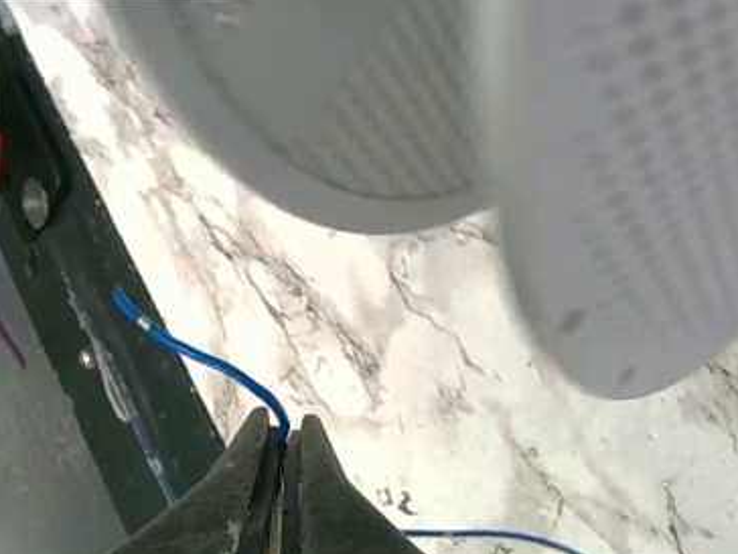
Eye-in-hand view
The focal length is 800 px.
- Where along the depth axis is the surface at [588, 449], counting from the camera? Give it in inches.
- 10.4 in
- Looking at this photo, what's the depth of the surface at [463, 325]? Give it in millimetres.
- 292 mm
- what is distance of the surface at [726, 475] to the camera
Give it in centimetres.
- 23.5 cm
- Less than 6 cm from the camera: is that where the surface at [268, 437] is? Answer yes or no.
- No
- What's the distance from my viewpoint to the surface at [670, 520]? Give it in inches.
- 9.8 in
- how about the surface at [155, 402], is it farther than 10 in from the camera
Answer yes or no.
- Yes
